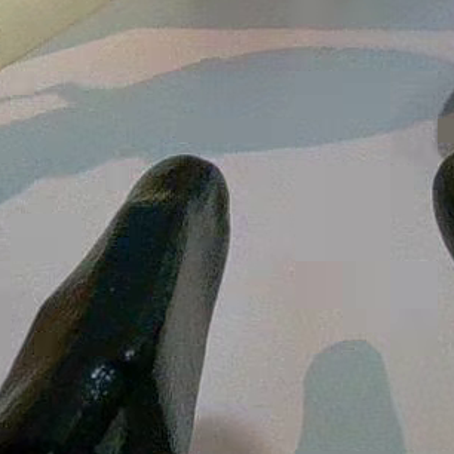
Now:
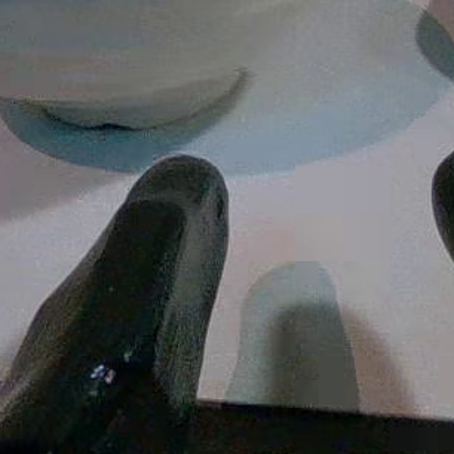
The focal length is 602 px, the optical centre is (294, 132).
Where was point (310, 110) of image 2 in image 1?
[340, 211]
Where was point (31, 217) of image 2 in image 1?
hidden
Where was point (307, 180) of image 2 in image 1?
[343, 280]
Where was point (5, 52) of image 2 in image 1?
moved
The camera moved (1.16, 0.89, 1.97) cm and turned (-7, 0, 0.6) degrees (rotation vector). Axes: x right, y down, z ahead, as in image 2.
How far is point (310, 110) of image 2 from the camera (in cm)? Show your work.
Match in image 1: (340, 211)
Lens distortion: small
Without the rotation = (340, 211) rotated by (7, 0, -0.6) degrees = (340, 137)
Parallax in x = 340 - 310 = 30 px
Pixels from centre = 340 - 294 = 46 px
Depth = (focal length * move right - pixels from centre * move ahead) / parallax = (602 * 1.16 - 46 * 1.97) / 30 = (698.32 - 90.62) / 30 = 607.7 / 30 = 20.3 cm
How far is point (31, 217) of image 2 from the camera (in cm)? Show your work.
Match in image 1: hidden, so can't triangulate
Estimated depth ~ 15.6 cm
